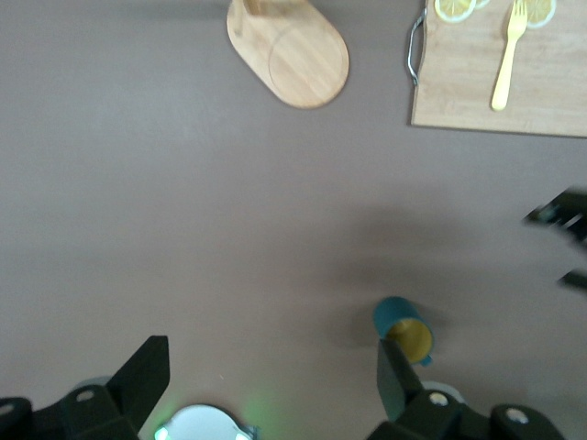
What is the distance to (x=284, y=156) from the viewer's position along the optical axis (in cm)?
60.4

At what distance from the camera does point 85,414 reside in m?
0.095

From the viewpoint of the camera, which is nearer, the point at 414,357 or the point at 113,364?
the point at 414,357

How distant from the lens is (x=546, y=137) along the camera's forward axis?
58.8 centimetres

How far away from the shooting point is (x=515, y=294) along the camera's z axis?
0.641 metres

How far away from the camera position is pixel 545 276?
24.93 inches

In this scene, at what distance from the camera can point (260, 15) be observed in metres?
0.555

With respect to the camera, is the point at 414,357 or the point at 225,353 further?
the point at 225,353

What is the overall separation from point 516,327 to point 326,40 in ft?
2.001

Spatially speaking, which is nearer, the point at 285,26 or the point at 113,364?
the point at 285,26

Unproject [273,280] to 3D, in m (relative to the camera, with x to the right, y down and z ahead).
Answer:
(-0.041, 0.103, 0.645)

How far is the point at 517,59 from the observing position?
55.2cm

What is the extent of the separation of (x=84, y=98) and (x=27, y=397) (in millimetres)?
594

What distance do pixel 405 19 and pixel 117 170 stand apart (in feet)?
1.768

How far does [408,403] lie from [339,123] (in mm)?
534

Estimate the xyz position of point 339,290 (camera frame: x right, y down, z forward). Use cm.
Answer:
(7.9, 12.0, 64.6)

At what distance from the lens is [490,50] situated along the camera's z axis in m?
0.551

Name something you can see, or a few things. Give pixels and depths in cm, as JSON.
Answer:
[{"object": "cup", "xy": [403, 329], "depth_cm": 60.2}]
